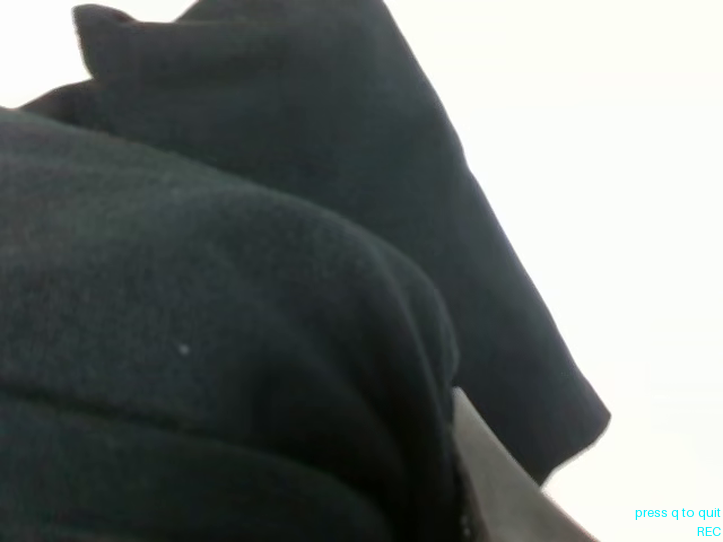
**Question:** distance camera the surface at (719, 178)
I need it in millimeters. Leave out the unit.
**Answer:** 379

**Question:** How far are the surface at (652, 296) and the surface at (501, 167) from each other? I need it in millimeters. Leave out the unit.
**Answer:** 99

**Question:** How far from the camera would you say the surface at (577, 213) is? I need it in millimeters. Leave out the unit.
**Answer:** 330

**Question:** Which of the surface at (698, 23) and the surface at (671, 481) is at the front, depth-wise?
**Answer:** surface at (671, 481)

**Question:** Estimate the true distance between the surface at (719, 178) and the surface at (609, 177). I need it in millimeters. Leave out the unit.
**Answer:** 79

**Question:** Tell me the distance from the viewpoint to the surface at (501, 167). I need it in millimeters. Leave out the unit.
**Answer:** 318

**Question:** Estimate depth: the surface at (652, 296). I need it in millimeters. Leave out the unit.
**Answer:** 335

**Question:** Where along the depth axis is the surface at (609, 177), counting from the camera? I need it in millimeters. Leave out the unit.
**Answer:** 345

